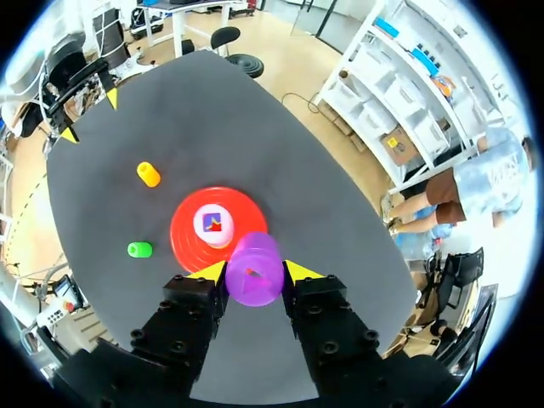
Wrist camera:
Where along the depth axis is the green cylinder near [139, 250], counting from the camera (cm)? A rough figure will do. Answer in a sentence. The range from the camera to the green cylinder near [139, 250] is 23 cm.
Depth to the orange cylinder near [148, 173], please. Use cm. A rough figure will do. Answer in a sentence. Relative to the camera, the orange cylinder near [148, 173] sits at a depth of 26 cm.
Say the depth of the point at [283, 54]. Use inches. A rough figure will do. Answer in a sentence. Looking through the camera, the point at [283, 54] is about 64 in away.
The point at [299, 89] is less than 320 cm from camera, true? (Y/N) Y
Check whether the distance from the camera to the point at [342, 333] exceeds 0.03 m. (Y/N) Y
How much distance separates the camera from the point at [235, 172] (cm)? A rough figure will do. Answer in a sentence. The depth of the point at [235, 172] is 35 cm.
